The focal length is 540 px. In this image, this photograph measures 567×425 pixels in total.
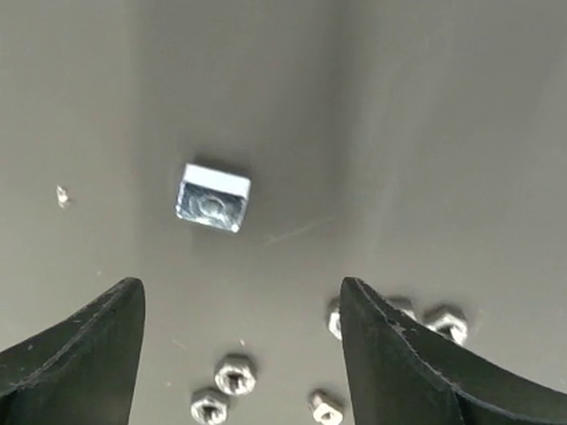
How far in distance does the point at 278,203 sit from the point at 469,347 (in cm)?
8.7

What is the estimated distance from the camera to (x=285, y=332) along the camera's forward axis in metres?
0.186

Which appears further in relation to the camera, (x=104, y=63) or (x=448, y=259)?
(x=448, y=259)

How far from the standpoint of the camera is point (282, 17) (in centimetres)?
13.8

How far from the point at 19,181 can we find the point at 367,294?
0.356 ft

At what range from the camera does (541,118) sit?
15.2cm

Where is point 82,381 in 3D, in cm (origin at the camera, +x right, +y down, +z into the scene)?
(-3.5, 2.9, 9.1)

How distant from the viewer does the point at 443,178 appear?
0.160 meters

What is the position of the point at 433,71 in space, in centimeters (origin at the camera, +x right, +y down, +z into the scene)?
(4.0, -3.7, 14.5)

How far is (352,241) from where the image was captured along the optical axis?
0.555 ft

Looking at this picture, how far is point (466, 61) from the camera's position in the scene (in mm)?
144

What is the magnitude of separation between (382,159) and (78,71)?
0.089 metres

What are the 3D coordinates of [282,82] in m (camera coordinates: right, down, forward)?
(0.000, -0.035, 0.146)

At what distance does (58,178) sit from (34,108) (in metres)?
0.022

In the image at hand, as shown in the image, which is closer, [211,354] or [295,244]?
[295,244]

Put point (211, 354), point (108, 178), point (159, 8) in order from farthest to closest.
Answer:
point (211, 354), point (108, 178), point (159, 8)

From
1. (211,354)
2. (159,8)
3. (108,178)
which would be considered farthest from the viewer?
(211,354)

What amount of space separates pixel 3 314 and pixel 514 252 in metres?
0.172

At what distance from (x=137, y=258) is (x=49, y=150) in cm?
4.3

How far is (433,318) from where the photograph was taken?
18.2cm

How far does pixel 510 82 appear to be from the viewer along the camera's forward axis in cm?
14.7

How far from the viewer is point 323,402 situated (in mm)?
197

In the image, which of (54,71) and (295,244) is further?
(295,244)
